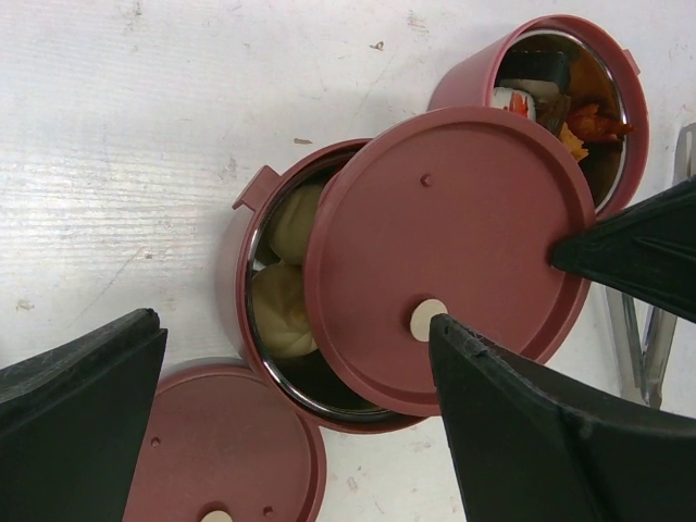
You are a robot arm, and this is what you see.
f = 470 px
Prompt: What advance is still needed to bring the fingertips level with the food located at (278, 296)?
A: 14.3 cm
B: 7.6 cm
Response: B: 7.6 cm

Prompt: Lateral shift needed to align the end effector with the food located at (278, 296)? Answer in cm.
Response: Left: 1.3 cm.

